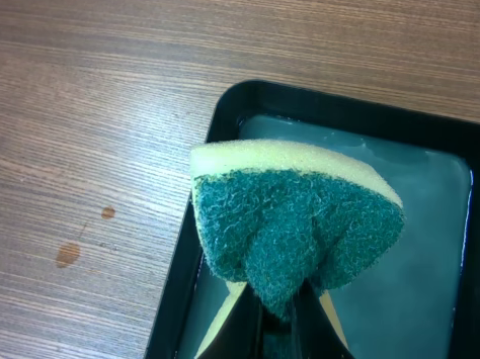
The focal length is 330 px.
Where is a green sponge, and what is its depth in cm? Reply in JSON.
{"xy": [298, 208], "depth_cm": 7.1}
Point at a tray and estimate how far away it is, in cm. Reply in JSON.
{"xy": [454, 153], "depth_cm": 22.9}
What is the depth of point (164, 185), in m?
0.244
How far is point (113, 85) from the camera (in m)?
0.264
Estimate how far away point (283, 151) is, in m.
0.075
